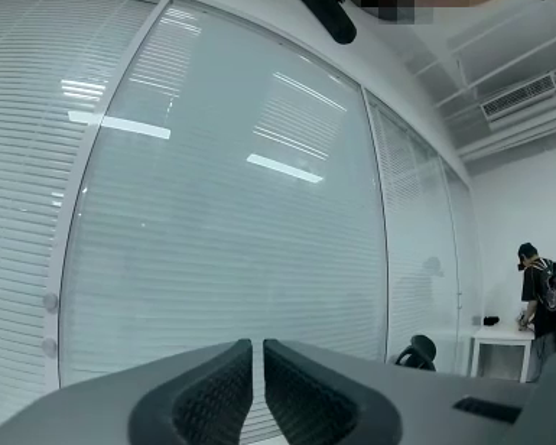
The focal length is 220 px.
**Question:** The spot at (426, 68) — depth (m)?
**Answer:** Estimated at 1.83 m.

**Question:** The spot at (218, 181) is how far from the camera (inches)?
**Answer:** Roughly 22 in from the viewpoint.

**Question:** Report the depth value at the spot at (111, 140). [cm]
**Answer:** I'd say 42 cm.

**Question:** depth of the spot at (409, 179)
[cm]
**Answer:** Estimated at 119 cm.

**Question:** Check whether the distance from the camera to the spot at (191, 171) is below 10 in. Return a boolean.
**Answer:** False

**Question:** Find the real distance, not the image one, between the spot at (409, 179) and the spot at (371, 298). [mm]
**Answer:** I get 781 mm.

